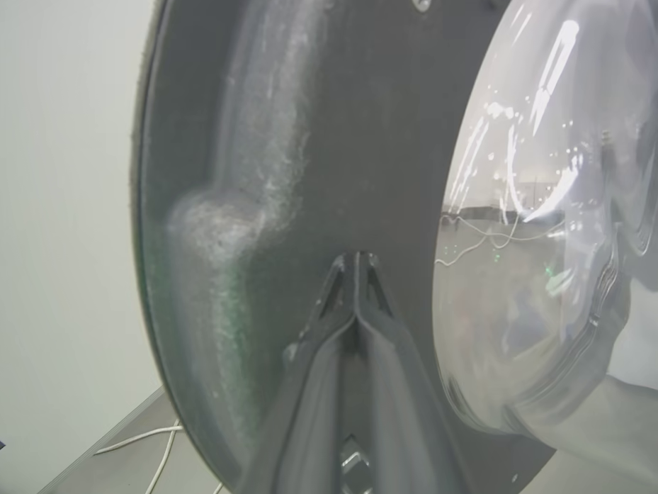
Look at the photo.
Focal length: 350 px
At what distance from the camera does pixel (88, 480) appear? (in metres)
0.766
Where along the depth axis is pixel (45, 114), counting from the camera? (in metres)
0.553
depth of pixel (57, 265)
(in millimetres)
614
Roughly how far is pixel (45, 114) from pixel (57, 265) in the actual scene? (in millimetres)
240
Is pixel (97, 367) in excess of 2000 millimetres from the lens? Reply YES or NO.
NO
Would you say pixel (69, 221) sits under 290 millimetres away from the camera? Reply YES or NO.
NO
